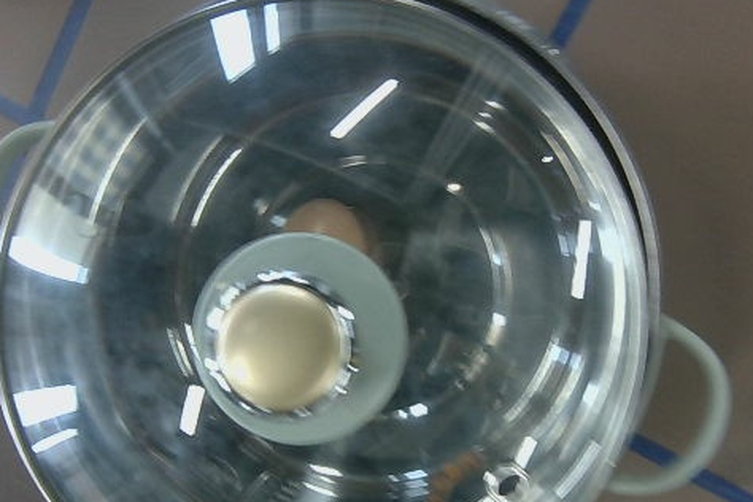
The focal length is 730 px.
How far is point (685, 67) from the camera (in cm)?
36.4
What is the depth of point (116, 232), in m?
0.28
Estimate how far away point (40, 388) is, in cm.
26.9
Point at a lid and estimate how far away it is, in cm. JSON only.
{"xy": [321, 301], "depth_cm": 22.0}
